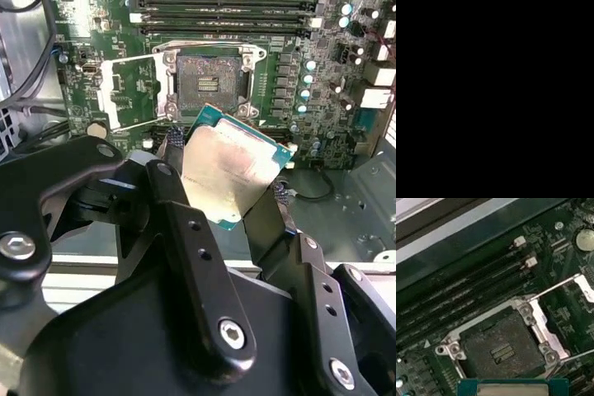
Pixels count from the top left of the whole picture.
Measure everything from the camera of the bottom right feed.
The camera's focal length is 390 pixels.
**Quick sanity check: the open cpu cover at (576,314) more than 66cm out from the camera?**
Nope.

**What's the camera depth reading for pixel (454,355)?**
34.0cm.

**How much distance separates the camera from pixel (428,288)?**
34.5cm.

